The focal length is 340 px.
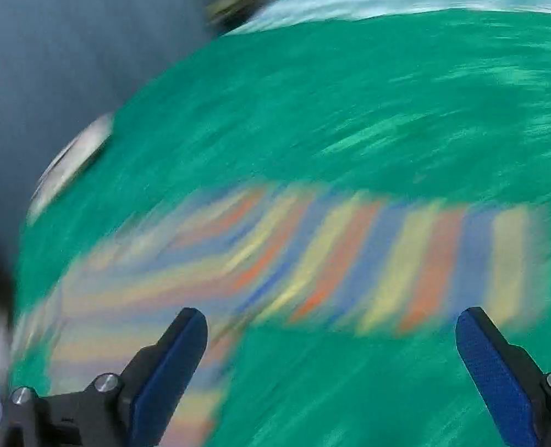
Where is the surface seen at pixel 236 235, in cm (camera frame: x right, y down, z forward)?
(-4.4, 1.4, 37.8)

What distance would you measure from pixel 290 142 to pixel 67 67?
2061 mm

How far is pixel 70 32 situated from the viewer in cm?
161.2

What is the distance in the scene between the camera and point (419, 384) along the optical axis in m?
0.183

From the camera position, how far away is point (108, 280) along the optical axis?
0.472 m

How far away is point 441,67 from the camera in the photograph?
1.390ft

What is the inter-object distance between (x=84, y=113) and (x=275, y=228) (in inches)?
84.66

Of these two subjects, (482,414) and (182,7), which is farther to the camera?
(182,7)

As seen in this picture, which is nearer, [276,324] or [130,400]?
[130,400]

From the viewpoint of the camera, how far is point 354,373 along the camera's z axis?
0.692 ft

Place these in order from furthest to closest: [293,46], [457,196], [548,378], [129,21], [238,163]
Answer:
[129,21], [293,46], [238,163], [457,196], [548,378]

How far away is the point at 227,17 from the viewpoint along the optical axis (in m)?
2.021

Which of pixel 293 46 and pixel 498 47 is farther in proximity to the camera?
pixel 293 46

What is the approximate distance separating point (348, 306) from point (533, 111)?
0.953 feet

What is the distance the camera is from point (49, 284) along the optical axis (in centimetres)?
59.1

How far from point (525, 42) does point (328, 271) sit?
48.0 cm

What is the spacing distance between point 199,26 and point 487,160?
89.14 inches

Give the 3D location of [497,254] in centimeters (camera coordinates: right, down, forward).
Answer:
(16.0, 2.4, 20.9)

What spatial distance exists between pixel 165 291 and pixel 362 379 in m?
0.261

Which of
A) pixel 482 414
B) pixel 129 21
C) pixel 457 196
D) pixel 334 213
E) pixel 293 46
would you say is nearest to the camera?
pixel 482 414

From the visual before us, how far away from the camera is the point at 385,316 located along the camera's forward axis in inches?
8.97

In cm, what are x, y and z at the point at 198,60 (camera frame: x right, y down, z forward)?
(-34.1, -67.0, 128.2)

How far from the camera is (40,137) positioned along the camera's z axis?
1.820m
